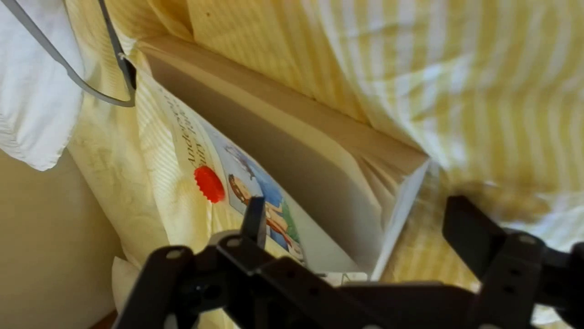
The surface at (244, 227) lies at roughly 13 centimetres from the camera.
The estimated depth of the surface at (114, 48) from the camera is 32 centimetres.
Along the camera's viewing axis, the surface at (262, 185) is 21 centimetres out.
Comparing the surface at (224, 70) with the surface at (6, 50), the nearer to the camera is the surface at (224, 70).
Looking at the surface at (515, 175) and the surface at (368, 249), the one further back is the surface at (368, 249).
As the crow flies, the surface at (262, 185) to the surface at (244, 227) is 8 centimetres.
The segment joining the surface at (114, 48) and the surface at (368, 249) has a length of 31 centimetres.
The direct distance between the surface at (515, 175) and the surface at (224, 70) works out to 15 centimetres.
